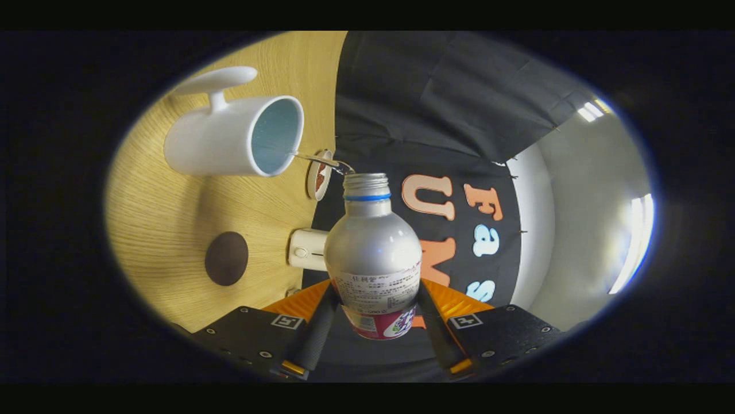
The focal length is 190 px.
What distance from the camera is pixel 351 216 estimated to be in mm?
110

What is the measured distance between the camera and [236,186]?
0.20 m

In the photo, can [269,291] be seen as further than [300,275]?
No

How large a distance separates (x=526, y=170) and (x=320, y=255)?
1.84m

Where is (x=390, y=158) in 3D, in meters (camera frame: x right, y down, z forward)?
(0.096, -0.344, 0.963)

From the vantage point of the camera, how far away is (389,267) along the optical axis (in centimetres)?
9.9

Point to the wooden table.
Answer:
(166, 218)

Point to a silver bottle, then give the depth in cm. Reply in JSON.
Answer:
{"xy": [373, 253], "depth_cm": 9.8}

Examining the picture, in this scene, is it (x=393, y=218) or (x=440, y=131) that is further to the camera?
(x=440, y=131)

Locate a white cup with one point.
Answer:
(229, 141)

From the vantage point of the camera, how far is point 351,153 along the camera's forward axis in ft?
3.12

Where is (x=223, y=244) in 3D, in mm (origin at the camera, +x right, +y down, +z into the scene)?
(-196, 44, 186)

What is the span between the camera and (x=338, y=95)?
687 millimetres

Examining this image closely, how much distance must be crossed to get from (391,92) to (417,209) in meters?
0.65

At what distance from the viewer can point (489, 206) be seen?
94.5 cm

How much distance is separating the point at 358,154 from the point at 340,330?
1.01 metres

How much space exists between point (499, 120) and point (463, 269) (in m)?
0.93

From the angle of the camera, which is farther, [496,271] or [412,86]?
[496,271]

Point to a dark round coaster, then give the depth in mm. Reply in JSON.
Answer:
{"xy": [226, 258], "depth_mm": 193}

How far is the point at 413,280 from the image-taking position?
4.38 inches

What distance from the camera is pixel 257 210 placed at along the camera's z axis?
0.931 ft
